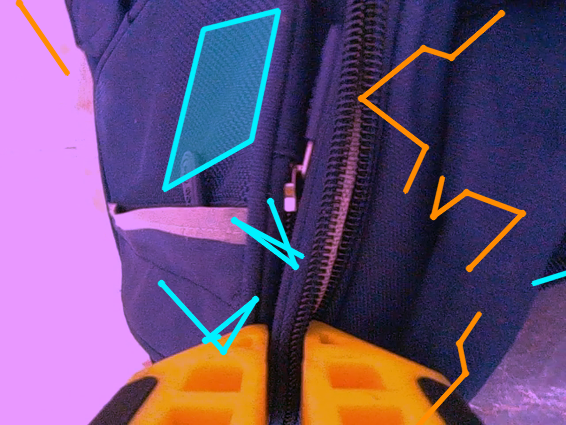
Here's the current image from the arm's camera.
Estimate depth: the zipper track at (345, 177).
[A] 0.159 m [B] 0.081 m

B

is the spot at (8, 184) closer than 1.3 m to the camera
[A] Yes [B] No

A

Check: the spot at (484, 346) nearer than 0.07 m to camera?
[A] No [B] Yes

A

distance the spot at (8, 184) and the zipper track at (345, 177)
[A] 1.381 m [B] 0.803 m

B

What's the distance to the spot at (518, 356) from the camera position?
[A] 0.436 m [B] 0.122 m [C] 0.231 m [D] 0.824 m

B

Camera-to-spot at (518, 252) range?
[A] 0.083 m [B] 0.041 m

A

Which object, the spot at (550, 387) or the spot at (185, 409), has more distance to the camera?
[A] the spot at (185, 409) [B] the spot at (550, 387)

B

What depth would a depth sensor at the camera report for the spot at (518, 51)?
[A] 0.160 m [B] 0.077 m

B

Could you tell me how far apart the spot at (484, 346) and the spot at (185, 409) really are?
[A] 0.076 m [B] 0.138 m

A

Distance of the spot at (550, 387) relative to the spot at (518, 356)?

0.012 m

